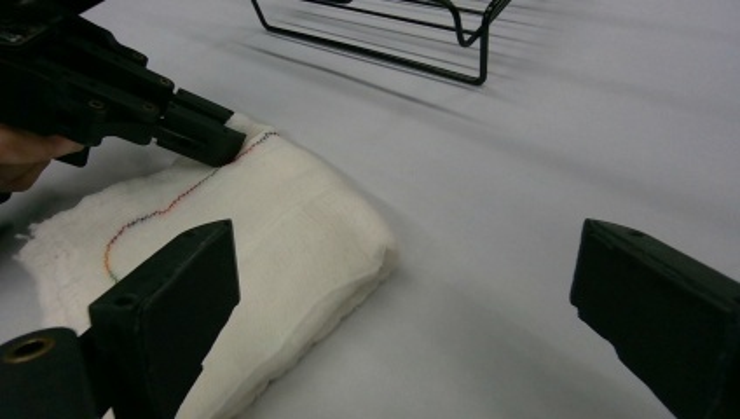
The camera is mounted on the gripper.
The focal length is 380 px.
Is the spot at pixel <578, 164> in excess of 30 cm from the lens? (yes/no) no
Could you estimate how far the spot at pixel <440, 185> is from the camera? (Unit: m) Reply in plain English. In camera coordinates, the spot at pixel <440, 185> has a depth of 0.18 m.
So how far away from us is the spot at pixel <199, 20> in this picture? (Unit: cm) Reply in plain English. The spot at pixel <199, 20> sits 36 cm from the camera.
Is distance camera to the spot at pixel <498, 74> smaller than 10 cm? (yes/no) no
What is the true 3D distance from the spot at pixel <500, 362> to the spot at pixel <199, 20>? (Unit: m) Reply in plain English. The straight-line distance between the spot at pixel <500, 362> and the spot at pixel <199, 20> is 0.39 m.
